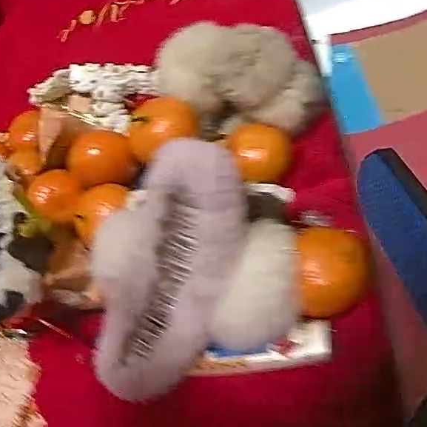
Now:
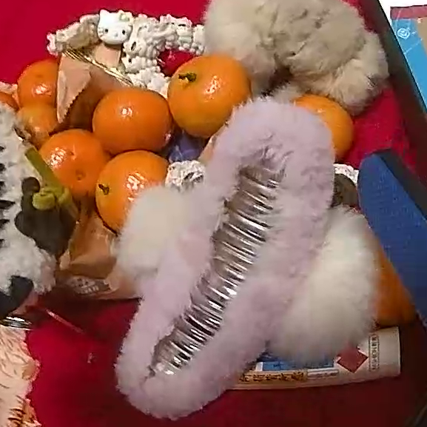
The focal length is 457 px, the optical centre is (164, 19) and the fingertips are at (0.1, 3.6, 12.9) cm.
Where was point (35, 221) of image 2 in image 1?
[24, 247]
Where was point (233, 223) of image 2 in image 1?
[170, 238]
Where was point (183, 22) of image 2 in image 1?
[141, 69]
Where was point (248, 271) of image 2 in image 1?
[187, 276]
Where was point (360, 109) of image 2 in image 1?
[297, 132]
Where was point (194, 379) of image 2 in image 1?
[155, 366]
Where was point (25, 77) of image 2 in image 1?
[15, 126]
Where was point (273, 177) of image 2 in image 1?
[192, 199]
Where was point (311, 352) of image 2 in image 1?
[245, 341]
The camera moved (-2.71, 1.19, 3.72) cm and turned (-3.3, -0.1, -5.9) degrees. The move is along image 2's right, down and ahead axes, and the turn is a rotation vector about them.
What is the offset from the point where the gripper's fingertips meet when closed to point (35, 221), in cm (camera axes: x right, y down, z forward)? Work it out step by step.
Match in image 1: (24, 247)
Lens distortion: too large to triangulate
Estimated depth: about 15.9 cm
Right of the camera: about -5.0 cm
Down from the camera: about 7.8 cm
From the fingertips = (right, down, depth) - fingertips = (-5.0, 7.8, 15.9) - (0.1, 3.6, 12.9) = (-5.1, 4.2, 3.0) cm
Is that point where the fingertips would close? no
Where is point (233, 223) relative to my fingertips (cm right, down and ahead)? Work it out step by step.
Match in image 1: (170, 238)
Lens distortion: too large to triangulate
Estimated depth: about 12.7 cm
Right of the camera: about 2.1 cm
Down from the camera: about 6.2 cm
From the fingertips = (right, down, depth) - fingertips = (2.1, 6.2, 12.7) - (0.1, 3.6, 12.9) = (2.0, 2.6, -0.2) cm
Is that point where the fingertips would close? no
